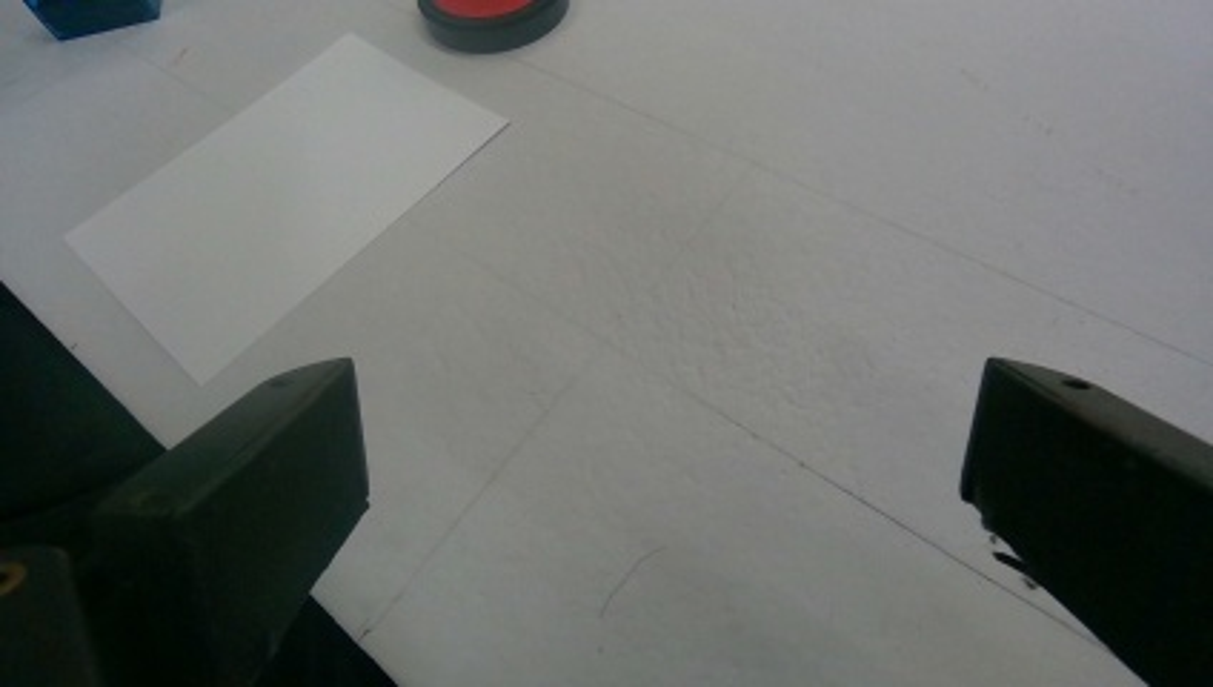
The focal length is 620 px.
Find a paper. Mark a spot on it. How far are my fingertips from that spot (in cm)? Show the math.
Where the fingertips would meet: at (654, 378), depth ≈ 11.2 cm
Paper: at (230, 236), depth ≈ 23.5 cm
Forward = object depth − fingertip depth = 23.5 − 11.2 = 12.3 cm
Right of the fingertips ≈ -15.1 cm
Down from the fingertips ≈ -4.7 cm
Total distance = √(forward² + right² + down²) = √(12.3² + (-15.1)² + (-4.7)²) = 20.0 cm
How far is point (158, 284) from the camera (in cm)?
22.6
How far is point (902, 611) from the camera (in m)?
0.15
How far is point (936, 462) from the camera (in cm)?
17.0
